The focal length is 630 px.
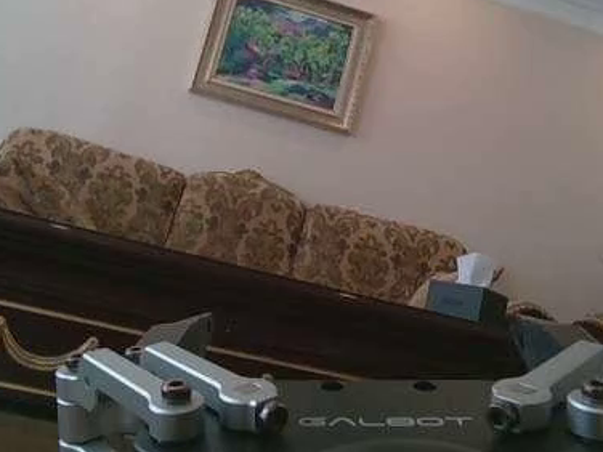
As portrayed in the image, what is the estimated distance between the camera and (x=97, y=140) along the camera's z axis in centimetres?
281.7

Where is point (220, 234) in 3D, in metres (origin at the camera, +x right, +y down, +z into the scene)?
(-0.324, 0.033, 2.549)

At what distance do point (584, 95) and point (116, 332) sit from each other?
307.4 cm

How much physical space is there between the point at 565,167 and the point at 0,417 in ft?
8.79

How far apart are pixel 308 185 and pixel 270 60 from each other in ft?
2.06

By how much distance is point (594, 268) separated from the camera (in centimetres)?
308.0

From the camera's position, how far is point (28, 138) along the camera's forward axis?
8.238 ft

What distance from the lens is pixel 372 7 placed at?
3.07 meters

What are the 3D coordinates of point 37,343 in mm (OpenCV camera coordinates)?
(-309, 137, 759)

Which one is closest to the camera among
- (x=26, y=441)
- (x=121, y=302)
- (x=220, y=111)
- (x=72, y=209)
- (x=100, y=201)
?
(x=121, y=302)

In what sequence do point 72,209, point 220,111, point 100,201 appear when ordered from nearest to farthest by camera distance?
point 72,209
point 100,201
point 220,111

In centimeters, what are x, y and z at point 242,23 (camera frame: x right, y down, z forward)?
(-28.1, -97.2, 295.7)

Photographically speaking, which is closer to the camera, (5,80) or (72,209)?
(72,209)

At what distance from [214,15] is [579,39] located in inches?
75.97

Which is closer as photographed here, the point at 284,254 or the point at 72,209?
the point at 72,209

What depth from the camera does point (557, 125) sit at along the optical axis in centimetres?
314.8

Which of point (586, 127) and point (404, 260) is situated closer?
point (404, 260)

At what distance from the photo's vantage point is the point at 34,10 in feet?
9.29

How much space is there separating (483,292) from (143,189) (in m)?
1.73

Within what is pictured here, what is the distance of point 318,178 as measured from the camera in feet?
9.65

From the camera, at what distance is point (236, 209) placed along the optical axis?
2589 millimetres

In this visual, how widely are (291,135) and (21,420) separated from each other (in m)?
1.67

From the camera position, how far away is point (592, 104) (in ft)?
10.48
